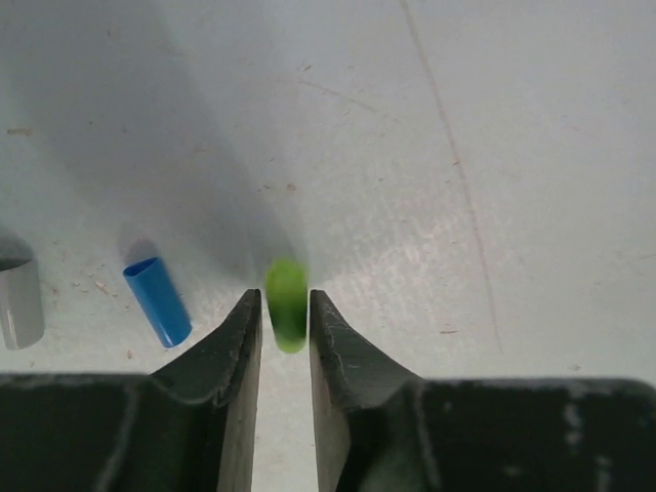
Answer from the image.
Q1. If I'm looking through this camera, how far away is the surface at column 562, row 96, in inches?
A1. 5.9 inches.

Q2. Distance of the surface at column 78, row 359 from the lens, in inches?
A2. 6.2 inches.

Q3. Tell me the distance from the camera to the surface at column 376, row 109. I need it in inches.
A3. 5.5 inches.

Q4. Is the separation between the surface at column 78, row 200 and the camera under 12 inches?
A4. Yes.

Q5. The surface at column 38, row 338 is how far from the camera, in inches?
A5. 5.8 inches.

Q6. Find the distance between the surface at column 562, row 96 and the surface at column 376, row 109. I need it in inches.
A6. 2.4 inches.

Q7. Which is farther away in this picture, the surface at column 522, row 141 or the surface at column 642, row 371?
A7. The surface at column 642, row 371.

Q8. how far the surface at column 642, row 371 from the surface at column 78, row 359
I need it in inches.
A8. 9.3 inches.

